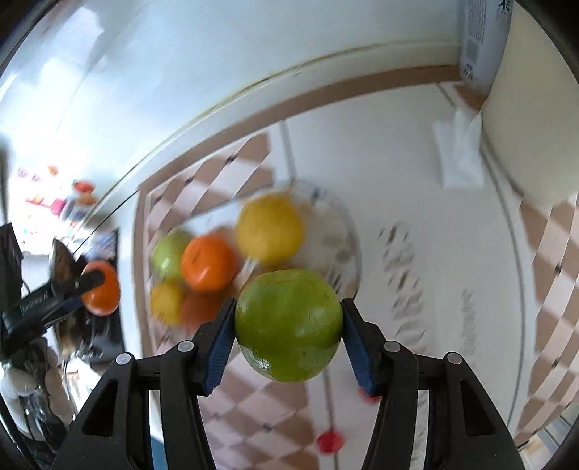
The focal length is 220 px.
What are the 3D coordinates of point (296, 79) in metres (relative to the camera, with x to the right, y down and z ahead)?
(0.011, -0.219, 0.234)

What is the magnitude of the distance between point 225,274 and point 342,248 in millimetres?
119

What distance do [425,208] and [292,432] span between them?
291mm

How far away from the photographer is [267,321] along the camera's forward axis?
0.088 m

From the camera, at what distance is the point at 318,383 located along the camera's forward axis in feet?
0.658

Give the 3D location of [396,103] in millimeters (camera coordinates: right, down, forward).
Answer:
(133, -174, 209)

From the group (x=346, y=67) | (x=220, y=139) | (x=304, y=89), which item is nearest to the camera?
(x=346, y=67)

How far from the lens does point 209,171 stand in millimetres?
305

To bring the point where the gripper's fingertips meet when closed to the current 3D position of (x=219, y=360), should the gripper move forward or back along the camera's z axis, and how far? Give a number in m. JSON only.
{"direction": "back", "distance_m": 0.053}

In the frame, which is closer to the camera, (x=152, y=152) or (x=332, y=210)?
(x=332, y=210)

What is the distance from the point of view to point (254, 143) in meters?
0.280

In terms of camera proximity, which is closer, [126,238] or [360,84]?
[360,84]

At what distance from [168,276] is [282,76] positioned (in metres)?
0.292

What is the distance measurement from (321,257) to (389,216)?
78mm

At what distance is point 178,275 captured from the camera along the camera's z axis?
0.798 feet

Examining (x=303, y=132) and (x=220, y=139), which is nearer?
(x=303, y=132)

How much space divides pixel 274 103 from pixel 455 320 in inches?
13.58

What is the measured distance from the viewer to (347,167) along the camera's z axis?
224 mm

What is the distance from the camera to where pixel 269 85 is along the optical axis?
0.240 m

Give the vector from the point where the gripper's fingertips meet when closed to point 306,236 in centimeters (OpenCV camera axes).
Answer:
(1.7, -4.6, 9.1)

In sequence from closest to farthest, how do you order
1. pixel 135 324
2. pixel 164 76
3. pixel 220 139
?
pixel 164 76 → pixel 220 139 → pixel 135 324

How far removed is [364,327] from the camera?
0.084 m

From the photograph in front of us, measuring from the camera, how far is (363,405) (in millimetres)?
178

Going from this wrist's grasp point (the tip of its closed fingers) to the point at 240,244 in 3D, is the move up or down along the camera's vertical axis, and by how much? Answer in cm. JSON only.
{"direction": "up", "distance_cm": 3.8}

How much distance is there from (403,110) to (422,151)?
0.208 ft

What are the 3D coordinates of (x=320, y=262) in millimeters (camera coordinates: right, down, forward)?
(31, 16, 211)

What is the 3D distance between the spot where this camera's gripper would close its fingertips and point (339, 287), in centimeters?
7.7
